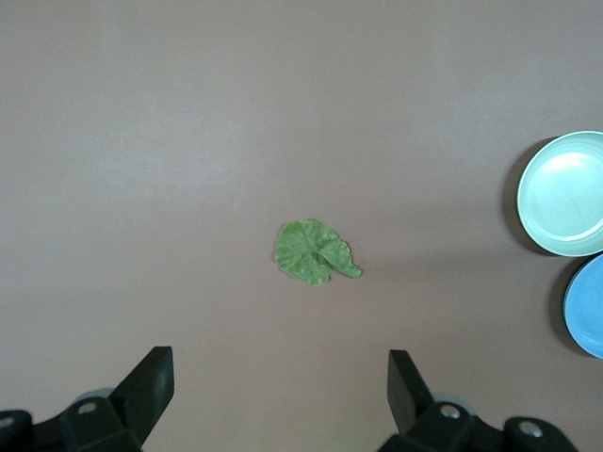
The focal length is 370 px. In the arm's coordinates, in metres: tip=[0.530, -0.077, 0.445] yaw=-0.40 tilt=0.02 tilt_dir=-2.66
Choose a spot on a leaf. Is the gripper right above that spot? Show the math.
Leaf: at (311, 250)
Where the gripper would land: (302, 239)
Gap right in the picture ≈ 0.014 m
Gap up in the picture ≈ -0.018 m
Picture right, in the arm's axes = (cos(yaw), sin(yaw)) = (cos(-0.40), sin(-0.40)) = (0.921, -0.389)
Picture up, in the arm's axes = (-sin(yaw), cos(yaw)) = (0.389, 0.921)
Move = gap right × picture right + gap up × picture up = 0.014 × (0.921, -0.389) + (-0.018) × (0.389, 0.921) = (0.006, -0.022) m
New position = tip + move = (0.530, -0.077) + (0.006, -0.022) = (0.536, -0.099) m
Distance to move = √(0.006² + (-0.022)²) = 0.023 m
Lined up (within 0.02 m)? 0.023 ≥ 0.02, so no
